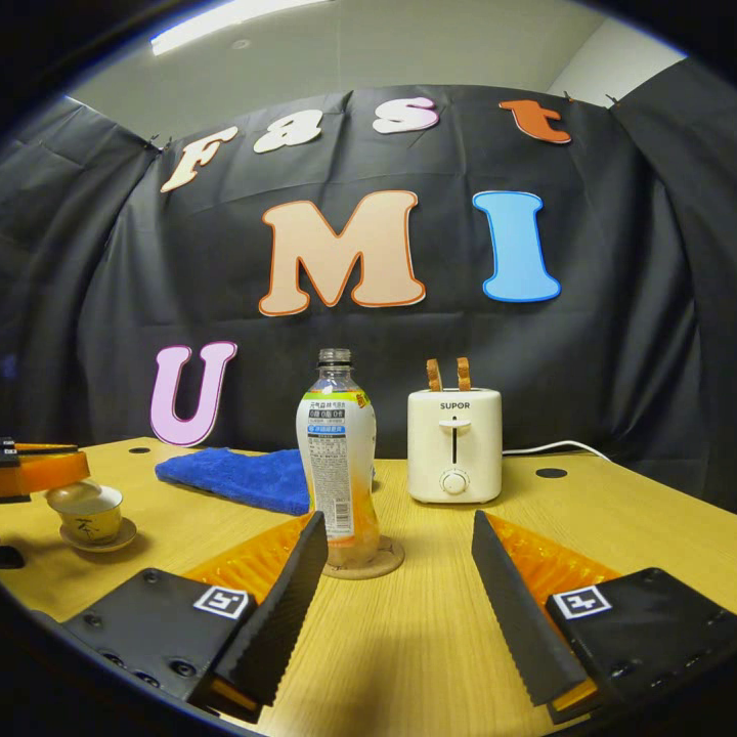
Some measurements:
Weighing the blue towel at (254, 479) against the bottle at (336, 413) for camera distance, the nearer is the bottle.
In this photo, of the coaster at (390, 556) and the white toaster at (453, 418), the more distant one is the white toaster.
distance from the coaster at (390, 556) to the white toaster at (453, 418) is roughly 7.9 in
